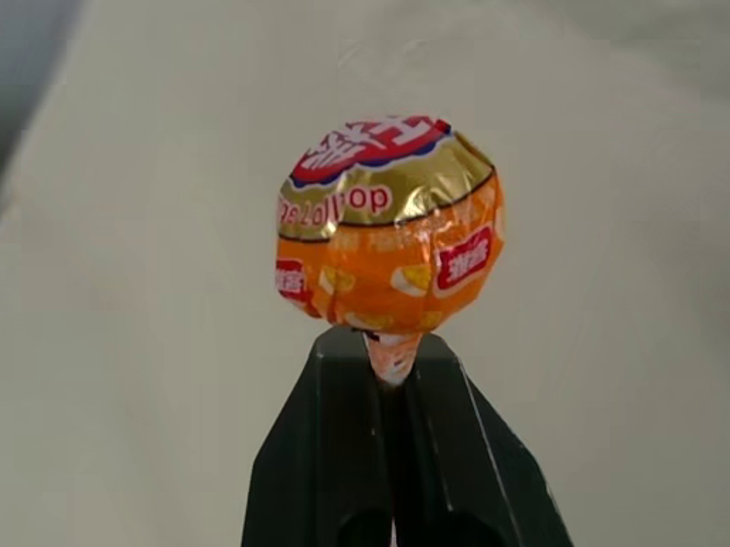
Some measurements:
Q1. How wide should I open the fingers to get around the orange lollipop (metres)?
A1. 0.028 meters wide.

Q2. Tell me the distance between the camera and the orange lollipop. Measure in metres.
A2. I'd say 0.065 meters.

